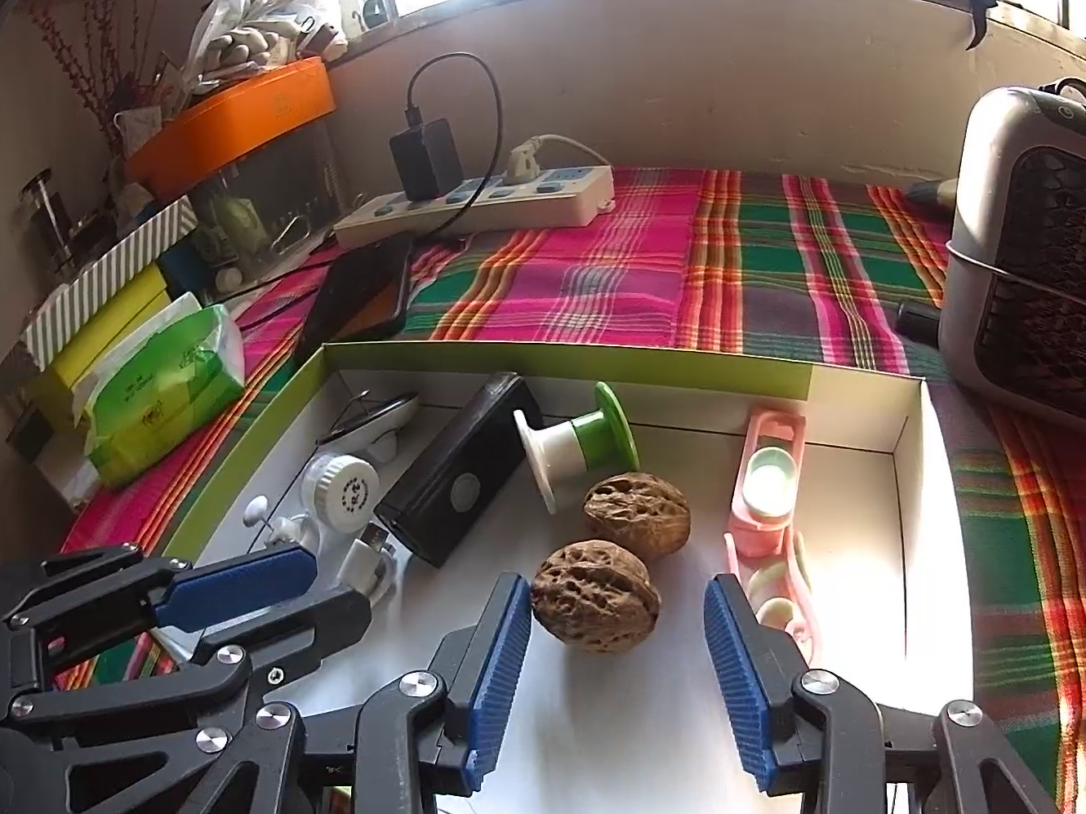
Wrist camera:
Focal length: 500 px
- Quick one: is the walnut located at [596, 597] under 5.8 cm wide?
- Yes
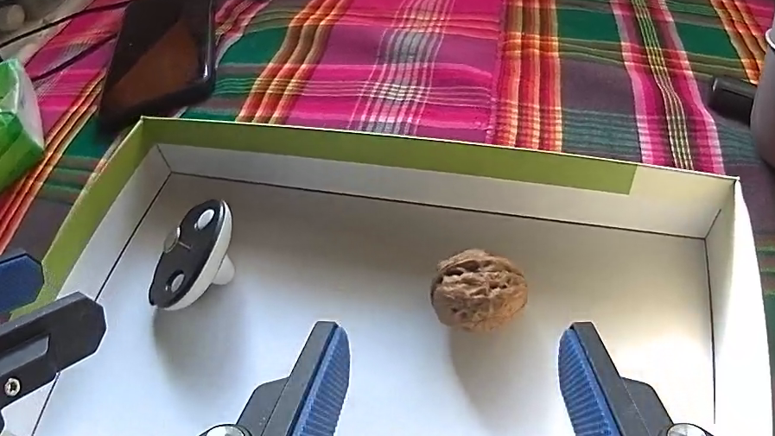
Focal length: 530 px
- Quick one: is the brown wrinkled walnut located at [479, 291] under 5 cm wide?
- Yes
